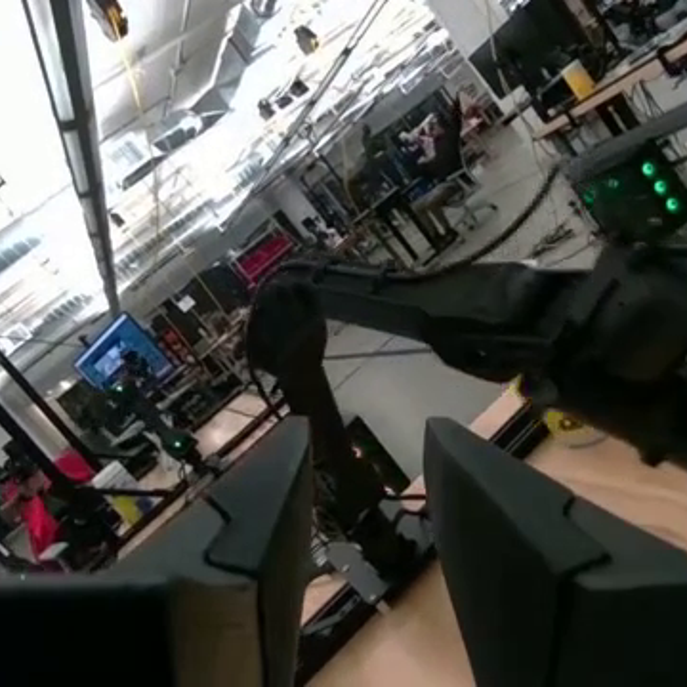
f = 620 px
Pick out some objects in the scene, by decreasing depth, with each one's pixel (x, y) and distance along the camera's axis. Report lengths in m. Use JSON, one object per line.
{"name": "office chair", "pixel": [460, 174], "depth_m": 5.332}
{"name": "computer monitor", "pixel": [529, 50], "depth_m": 3.768}
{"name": "computer monitor", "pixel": [100, 365], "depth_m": 3.432}
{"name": "yellow cup", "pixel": [575, 75], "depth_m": 3.395}

